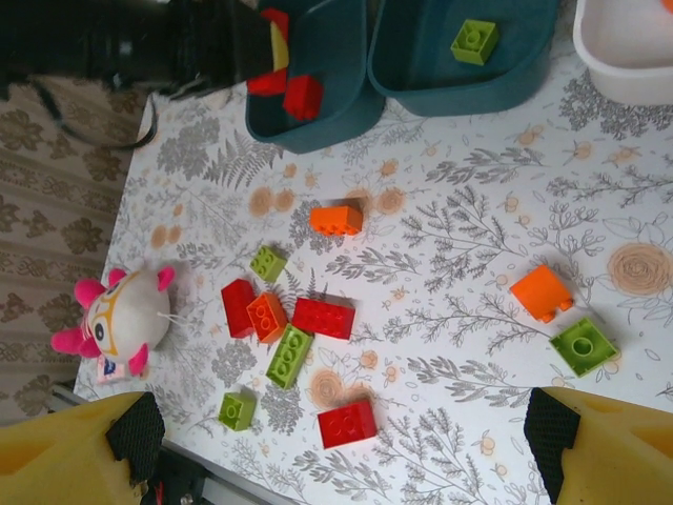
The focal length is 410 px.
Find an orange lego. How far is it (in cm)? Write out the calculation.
Location: (541, 291)
Edge pixels: (527, 275), (554, 310)
Size in the image = sqrt((554 - 527)^2 + (310 - 275)^2) = 44 px
Real size: about 3.3 cm
Depth = focal length * real size / size in the image = 410 * 3.3 / 44 = 30.8 cm
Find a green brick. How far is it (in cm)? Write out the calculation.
Location: (583, 346)
Edge pixels: (566, 360), (600, 333)
Size in the image = sqrt((600 - 566)^2 + (360 - 333)^2) = 43 px
Real size: about 3.0 cm
Depth = focal length * real size / size in the image = 410 * 3.0 / 43 = 28.6 cm
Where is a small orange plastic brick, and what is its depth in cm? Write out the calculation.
Location: (267, 315)
Edge pixels: (259, 296), (277, 339)
Size in the image = sqrt((277 - 259)^2 + (339 - 296)^2) = 47 px
Real size: about 5.3 cm
Depth = focal length * real size / size in the image = 410 * 5.3 / 47 = 46.2 cm
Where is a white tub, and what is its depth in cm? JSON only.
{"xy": [623, 37], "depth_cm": 33.5}
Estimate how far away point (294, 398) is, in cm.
43.6
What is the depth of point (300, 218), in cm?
49.0
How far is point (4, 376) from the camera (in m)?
0.656
